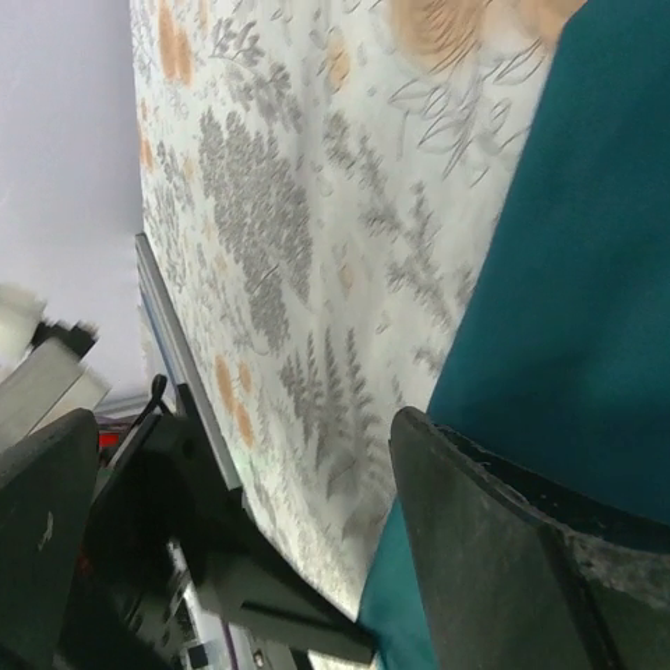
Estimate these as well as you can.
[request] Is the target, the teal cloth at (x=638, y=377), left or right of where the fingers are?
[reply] Right
